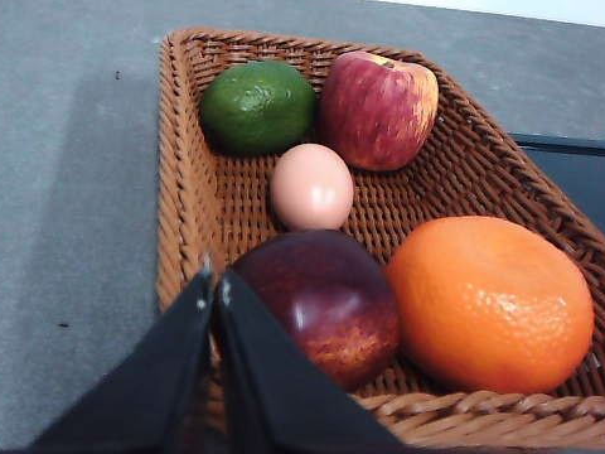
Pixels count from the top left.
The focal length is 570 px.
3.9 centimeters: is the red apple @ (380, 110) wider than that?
Yes.
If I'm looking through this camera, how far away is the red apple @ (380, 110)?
It's 33.3 centimeters away.
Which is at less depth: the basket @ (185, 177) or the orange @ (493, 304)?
Pretty sure it's the orange.
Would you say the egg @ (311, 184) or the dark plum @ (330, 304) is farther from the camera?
Probably the egg.
